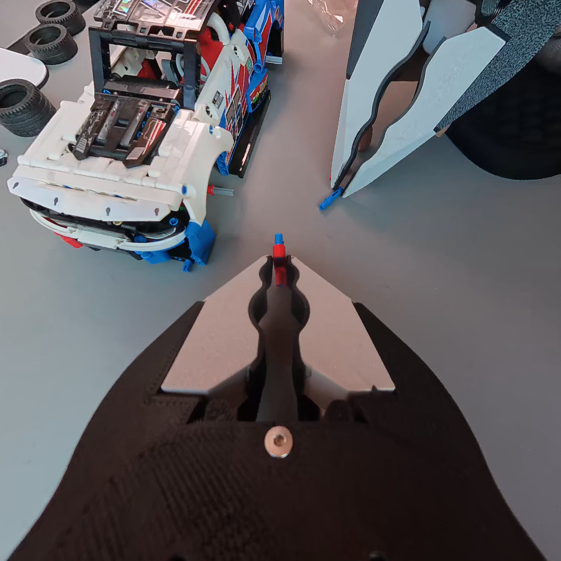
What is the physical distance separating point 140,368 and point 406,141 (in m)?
0.179

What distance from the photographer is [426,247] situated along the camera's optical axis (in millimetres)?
169

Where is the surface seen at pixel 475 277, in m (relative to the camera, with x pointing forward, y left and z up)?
(0.160, -0.133, 0.002)

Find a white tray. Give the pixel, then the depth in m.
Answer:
(18, 68), 0.236 m

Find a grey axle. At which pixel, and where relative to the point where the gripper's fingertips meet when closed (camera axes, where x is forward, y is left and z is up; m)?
[223, 191], offset (0.016, 0.041, 0.049)

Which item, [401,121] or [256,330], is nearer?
[256,330]

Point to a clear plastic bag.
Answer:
(327,15)

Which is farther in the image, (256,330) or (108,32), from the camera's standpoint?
(108,32)

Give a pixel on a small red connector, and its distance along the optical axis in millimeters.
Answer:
(279, 267), 147 millimeters

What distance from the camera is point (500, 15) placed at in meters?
0.108

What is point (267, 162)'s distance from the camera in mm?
197

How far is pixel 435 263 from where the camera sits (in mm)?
164

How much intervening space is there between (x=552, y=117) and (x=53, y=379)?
394 millimetres

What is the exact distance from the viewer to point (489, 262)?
163mm

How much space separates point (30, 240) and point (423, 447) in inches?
10.18

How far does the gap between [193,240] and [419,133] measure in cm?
15.0

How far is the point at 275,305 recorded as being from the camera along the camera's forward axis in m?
0.156

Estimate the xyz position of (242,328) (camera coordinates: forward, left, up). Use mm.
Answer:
(83, 14, -17)

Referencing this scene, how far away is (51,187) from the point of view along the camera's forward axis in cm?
13.4

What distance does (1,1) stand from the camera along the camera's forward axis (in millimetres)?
285

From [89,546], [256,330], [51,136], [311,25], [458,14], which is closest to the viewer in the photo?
[89,546]
